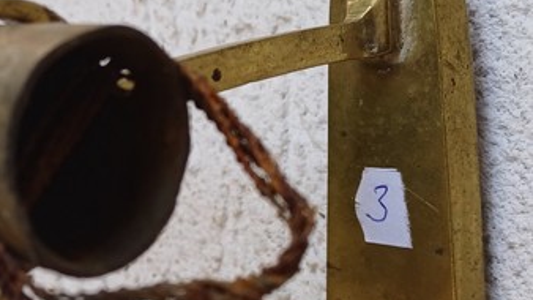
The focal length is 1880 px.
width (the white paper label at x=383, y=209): 1.2 centimeters
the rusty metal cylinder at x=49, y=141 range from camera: 36.3 centimeters
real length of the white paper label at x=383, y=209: 1.9 centimeters
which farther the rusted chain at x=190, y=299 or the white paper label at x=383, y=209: the white paper label
